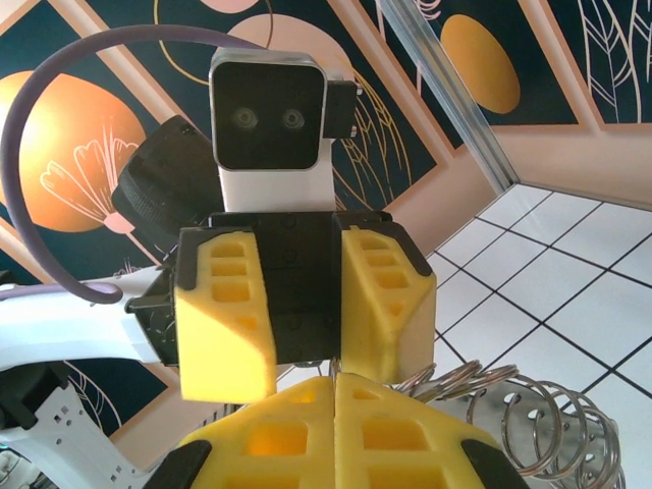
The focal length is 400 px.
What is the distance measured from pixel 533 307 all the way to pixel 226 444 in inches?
20.81

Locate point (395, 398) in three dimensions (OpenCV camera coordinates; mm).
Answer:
(13, 29, 77)

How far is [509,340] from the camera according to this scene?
49.3 centimetres

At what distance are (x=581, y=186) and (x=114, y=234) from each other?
79.1 centimetres

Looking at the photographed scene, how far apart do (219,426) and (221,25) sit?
726 millimetres

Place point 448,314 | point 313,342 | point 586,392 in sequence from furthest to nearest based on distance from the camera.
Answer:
1. point 448,314
2. point 586,392
3. point 313,342

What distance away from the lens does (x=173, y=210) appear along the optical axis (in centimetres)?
22.9

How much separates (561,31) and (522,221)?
0.291 m

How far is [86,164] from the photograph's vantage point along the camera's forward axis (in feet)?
2.215

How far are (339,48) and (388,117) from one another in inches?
5.85

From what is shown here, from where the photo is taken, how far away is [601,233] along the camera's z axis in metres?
0.525

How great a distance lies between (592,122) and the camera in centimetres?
51.8

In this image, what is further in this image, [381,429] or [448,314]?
[448,314]

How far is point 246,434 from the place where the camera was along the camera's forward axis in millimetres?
68

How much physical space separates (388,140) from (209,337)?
0.706m

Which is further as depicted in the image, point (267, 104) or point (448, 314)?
point (448, 314)

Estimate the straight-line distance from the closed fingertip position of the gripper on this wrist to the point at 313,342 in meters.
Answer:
0.088

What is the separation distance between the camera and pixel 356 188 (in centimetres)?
77.4

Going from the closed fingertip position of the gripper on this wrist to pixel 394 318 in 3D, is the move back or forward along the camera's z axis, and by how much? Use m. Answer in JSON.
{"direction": "forward", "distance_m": 0.018}

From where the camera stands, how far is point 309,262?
17.5 cm

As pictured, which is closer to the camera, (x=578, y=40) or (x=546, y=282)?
(x=578, y=40)

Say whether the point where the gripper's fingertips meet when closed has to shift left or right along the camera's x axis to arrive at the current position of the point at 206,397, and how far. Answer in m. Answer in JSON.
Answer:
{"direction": "left", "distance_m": 0.035}

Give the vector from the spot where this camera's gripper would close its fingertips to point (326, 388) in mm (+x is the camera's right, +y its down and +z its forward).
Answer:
(-2, -6, -11)

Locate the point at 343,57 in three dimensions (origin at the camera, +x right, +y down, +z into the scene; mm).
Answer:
(32, -335, 703)

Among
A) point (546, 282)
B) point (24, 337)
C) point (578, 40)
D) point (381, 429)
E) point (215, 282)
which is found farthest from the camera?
point (546, 282)

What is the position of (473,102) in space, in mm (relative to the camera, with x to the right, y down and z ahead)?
(270, -268, 732)

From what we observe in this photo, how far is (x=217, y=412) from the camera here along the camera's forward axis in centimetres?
84.2
